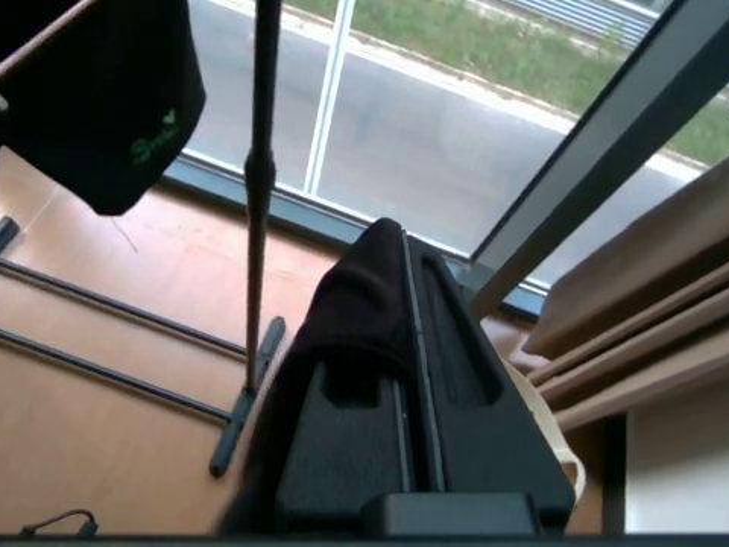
Need the closer of the surface at x=644, y=75 and the surface at x=590, y=512 to the camera.

the surface at x=644, y=75

which of the surface at x=518, y=309 and the surface at x=637, y=230 does the camera see from farther away

the surface at x=518, y=309

If I drew a straight line from the surface at x=536, y=131 to the surface at x=518, y=309, how long would it be, in cm? Roughly is fine.

roughly 58 cm

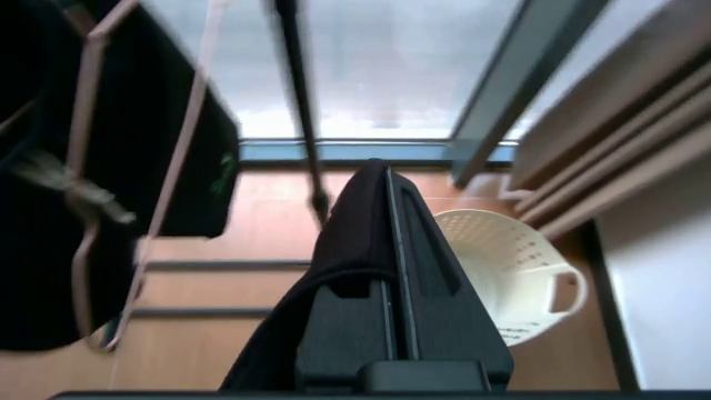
Need the closer of the surface at x=302, y=113 and the surface at x=552, y=306 to the camera.

the surface at x=302, y=113

which of the surface at x=242, y=52 and the surface at x=303, y=212 does the camera see from farther away

the surface at x=303, y=212

If I drew a straight line from the surface at x=154, y=330 to the surface at x=268, y=108, how long would it be, in cm? Roughly is fine.

roughly 89 cm

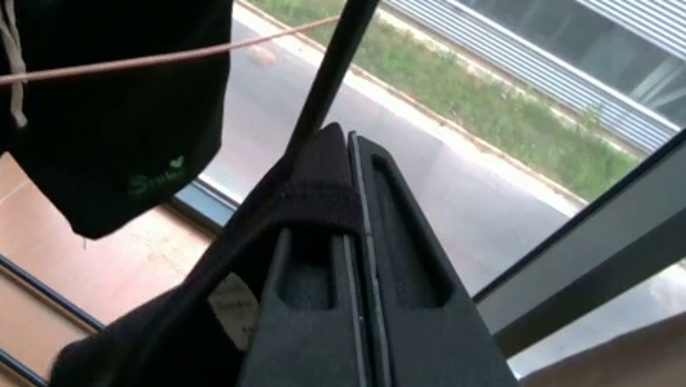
Need the closer of the surface at x=569, y=142 and the surface at x=170, y=87 to the camera.

the surface at x=170, y=87

which of the surface at x=10, y=176 and the surface at x=204, y=139 does the camera see from farther away

the surface at x=10, y=176

If I drew a straight line from the surface at x=10, y=176 to the surface at x=672, y=355, how long would it be, in cm? Roughly is fine.

roughly 159 cm

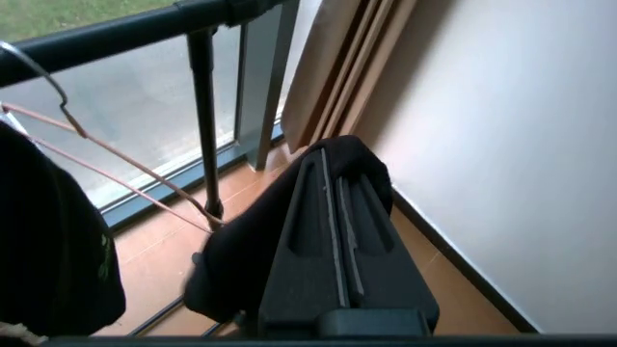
Need the closer of the surface at x=583, y=150 and the surface at x=447, y=322 to the camera.

the surface at x=583, y=150

which of the surface at x=586, y=166 and the surface at x=466, y=294 does the camera see from farther away

the surface at x=466, y=294

If I drew a straight line from the surface at x=586, y=166 to the surface at x=583, y=150, how long would it be, in cm? Roughly is fine.

roughly 5 cm

